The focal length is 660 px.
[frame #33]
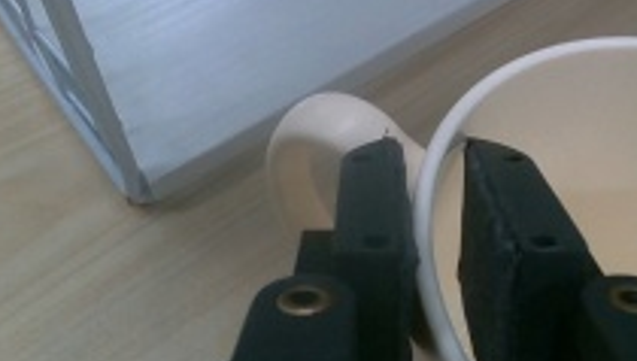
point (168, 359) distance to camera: 16.9 cm
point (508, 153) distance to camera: 10.4 cm
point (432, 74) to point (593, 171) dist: 7.3 cm
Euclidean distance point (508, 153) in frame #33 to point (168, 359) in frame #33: 10.6 cm
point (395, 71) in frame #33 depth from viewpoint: 22.3 cm
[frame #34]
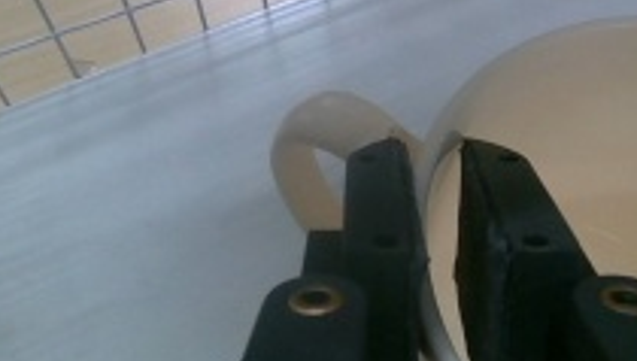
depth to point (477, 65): 23.5 cm
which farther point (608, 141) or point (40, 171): point (40, 171)
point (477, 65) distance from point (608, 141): 7.8 cm
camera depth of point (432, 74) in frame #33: 22.2 cm
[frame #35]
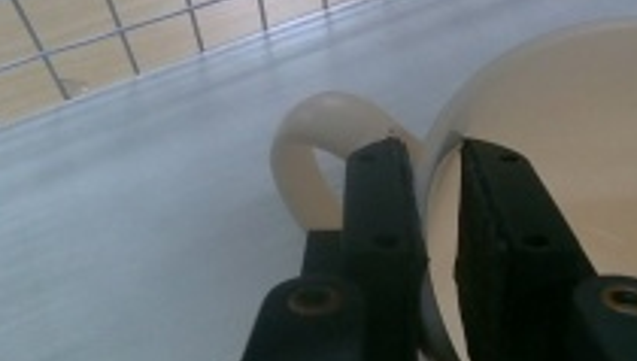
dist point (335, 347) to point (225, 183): 14.9 cm
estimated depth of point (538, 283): 7.6 cm
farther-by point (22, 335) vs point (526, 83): 3.7 cm
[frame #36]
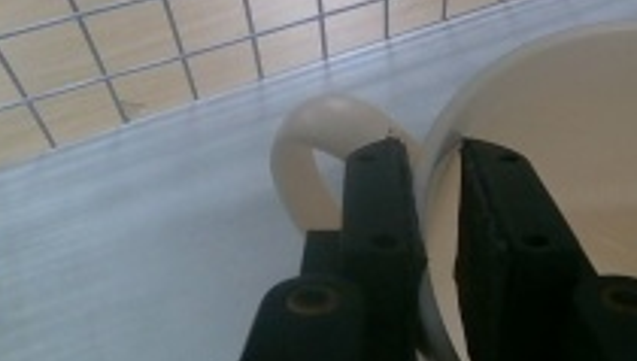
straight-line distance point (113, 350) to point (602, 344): 14.9 cm
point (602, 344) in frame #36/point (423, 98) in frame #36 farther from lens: point (423, 98) in frame #36
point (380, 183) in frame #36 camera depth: 9.6 cm
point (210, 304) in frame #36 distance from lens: 19.0 cm
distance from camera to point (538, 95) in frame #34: 15.6 cm
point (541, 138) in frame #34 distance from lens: 16.3 cm
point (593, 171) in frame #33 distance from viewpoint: 16.7 cm
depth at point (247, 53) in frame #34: 24.7 cm
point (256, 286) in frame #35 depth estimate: 18.8 cm
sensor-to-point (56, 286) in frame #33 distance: 17.9 cm
